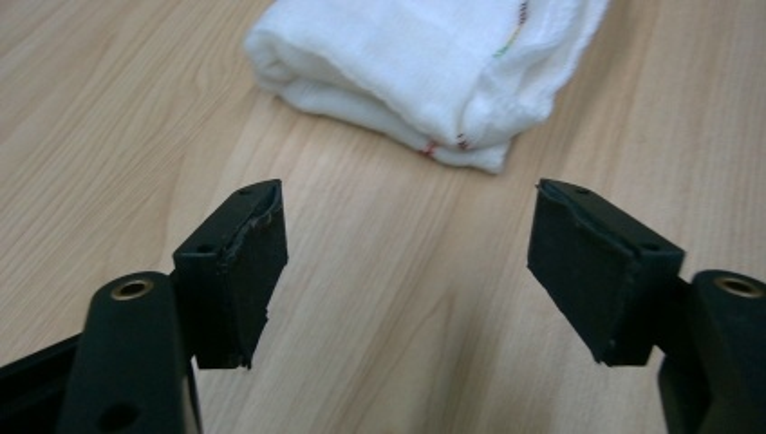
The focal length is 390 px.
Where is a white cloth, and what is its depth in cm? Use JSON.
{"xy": [439, 71], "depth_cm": 15.5}
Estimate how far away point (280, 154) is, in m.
0.175
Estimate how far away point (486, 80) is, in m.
0.148
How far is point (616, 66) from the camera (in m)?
0.176
